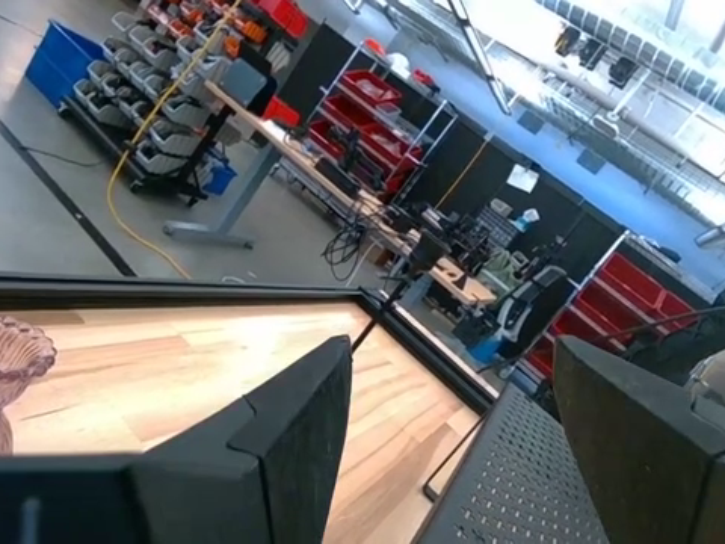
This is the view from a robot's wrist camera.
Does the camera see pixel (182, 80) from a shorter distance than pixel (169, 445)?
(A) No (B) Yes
(A) No
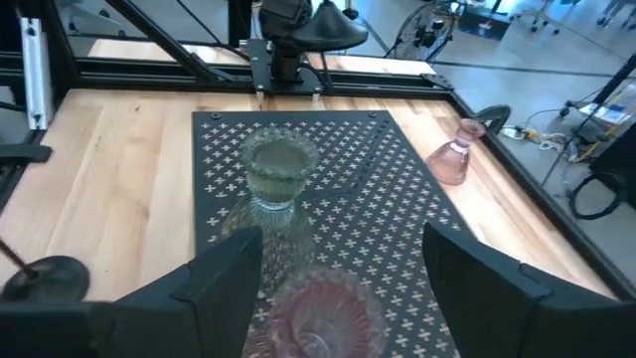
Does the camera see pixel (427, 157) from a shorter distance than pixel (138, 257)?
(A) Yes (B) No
(B) No
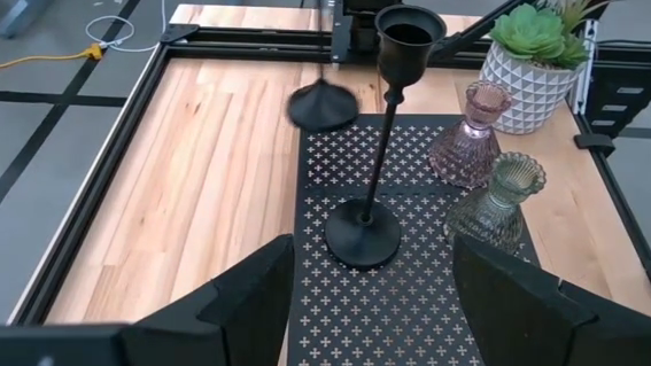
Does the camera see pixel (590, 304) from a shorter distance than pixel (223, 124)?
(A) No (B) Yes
(B) Yes
